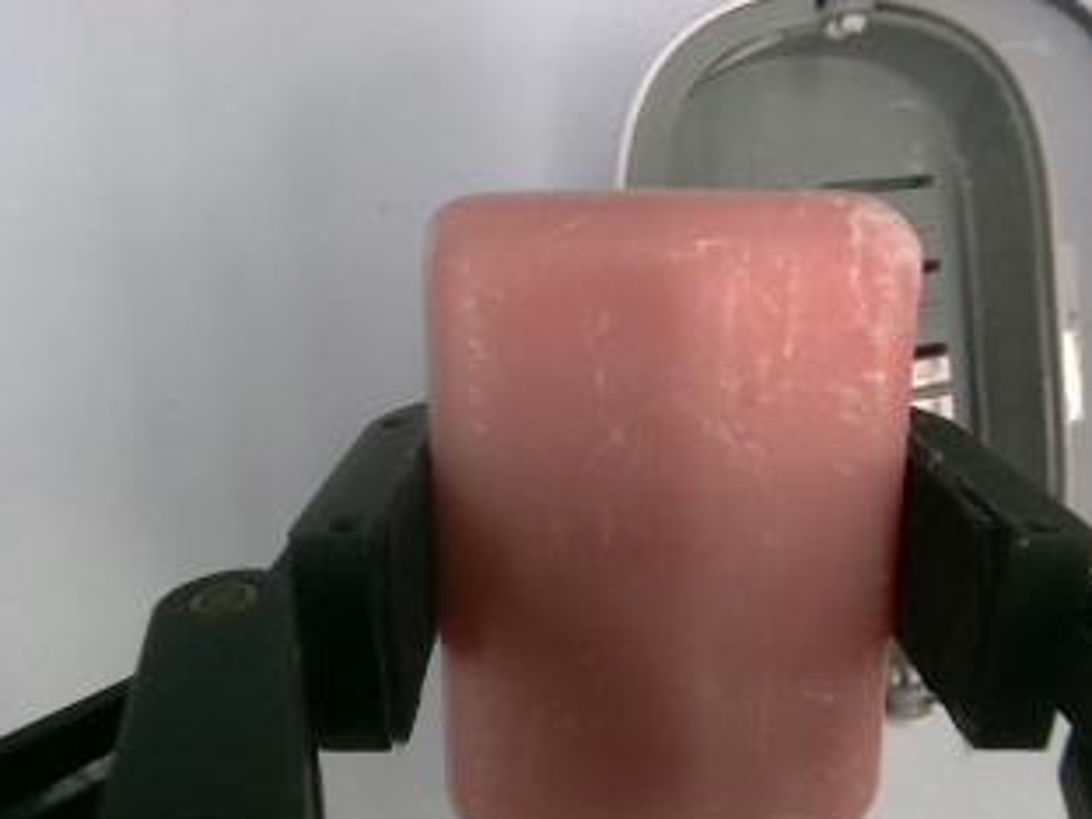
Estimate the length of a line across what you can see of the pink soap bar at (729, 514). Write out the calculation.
Physical size ≈ 5.1 cm
Endpoints: (435, 514), (897, 514)
Size in pixels = 897 − 435 = 462 px
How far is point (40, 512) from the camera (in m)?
0.178
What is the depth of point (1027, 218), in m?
0.142
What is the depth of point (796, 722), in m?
0.084
